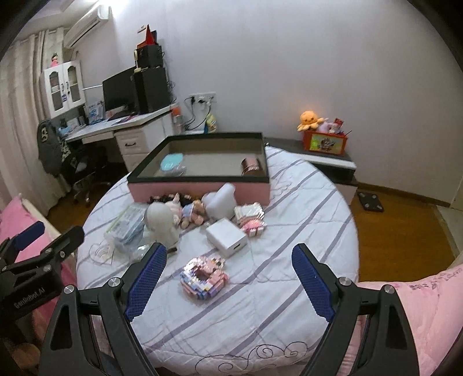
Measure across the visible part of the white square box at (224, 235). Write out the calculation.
Actual size ≈ 5.4 cm
Opposite edges: (213, 223), (238, 250)
Size in the image = sqrt((238 - 213)^2 + (250 - 223)^2) = 37 px
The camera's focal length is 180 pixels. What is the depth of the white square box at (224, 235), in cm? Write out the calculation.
Depth = focal length * actual size / size in the image = 180 * 5.4 / 37 = 26.3 cm
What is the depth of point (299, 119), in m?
1.265
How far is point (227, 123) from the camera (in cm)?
144.1
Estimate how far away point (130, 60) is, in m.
1.173
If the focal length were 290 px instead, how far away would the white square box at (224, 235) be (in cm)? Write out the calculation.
Depth = focal length * actual size / size in the image = 290 * 5.4 / 37 = 42.3 cm
